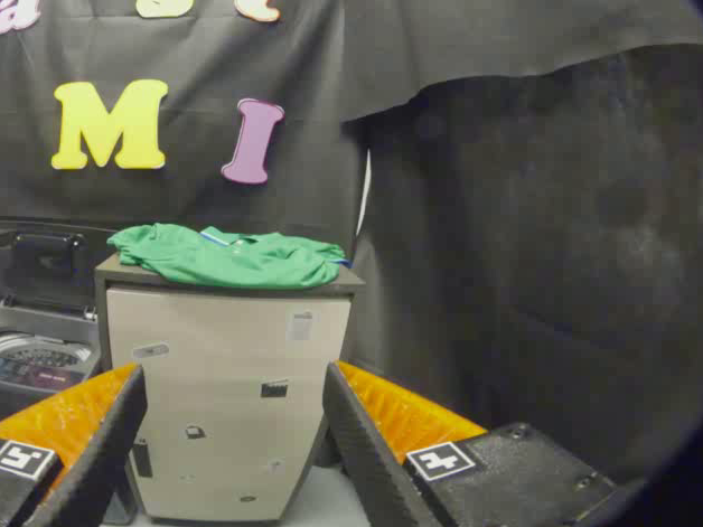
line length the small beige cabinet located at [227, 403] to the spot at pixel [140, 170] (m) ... 0.79
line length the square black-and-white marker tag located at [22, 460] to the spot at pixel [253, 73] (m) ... 1.15
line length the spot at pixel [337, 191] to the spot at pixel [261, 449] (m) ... 0.84
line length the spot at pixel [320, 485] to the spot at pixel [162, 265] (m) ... 0.93
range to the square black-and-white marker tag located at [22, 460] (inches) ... 2
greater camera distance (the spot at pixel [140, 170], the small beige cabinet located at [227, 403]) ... spot at pixel [140, 170]
